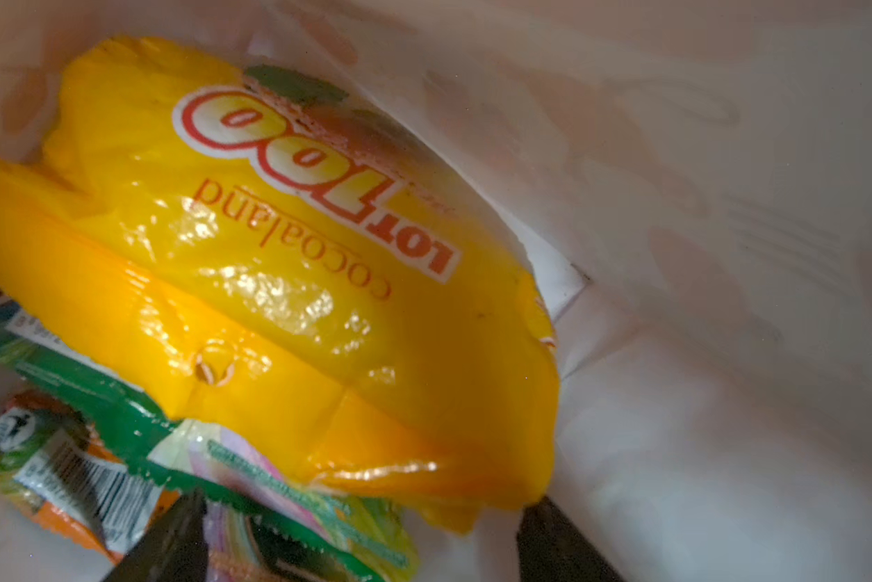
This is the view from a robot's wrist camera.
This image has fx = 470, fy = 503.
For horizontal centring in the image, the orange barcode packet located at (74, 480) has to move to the right.
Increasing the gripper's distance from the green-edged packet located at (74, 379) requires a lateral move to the right.
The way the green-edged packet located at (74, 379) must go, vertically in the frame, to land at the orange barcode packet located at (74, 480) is down.
